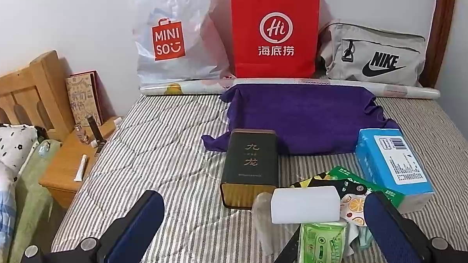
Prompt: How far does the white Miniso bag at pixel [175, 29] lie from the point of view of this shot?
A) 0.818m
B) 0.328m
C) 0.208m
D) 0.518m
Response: D) 0.518m

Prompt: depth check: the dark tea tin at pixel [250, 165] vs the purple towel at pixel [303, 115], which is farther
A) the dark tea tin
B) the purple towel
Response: B) the purple towel

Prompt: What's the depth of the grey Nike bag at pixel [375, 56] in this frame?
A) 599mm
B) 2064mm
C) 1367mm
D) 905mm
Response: A) 599mm

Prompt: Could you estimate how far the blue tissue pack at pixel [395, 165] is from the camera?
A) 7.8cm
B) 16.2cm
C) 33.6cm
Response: C) 33.6cm

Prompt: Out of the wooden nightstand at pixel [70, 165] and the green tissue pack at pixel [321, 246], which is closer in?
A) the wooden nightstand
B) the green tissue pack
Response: B) the green tissue pack

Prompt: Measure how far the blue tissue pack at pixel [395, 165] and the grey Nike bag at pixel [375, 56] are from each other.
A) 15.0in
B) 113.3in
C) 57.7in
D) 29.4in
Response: A) 15.0in

